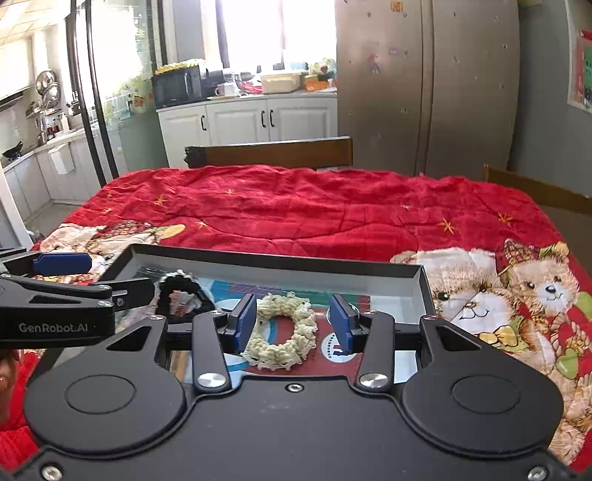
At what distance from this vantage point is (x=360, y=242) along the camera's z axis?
0.324 metres

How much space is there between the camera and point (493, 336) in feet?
0.647

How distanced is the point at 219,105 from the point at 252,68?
483 mm

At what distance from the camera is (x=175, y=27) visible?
5.353 ft

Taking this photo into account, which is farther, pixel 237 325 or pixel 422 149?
pixel 422 149

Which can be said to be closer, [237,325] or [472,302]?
[237,325]

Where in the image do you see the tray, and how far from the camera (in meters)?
(281, 272), 0.263 meters

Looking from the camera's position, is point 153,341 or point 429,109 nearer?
point 153,341

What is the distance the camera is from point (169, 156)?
1964mm

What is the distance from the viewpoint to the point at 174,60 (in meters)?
1.797

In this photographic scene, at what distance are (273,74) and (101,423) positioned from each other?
74.99 inches

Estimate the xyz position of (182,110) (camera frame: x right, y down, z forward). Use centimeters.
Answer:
(-80.8, -91.8, 169.6)

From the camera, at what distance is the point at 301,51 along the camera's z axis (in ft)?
5.501

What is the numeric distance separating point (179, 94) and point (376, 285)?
199.4cm

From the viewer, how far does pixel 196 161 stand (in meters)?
0.716

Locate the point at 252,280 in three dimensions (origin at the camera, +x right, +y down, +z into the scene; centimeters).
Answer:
(-4.2, 4.0, 27.0)

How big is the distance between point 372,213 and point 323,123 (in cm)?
134.7

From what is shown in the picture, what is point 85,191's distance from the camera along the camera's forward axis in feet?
6.992
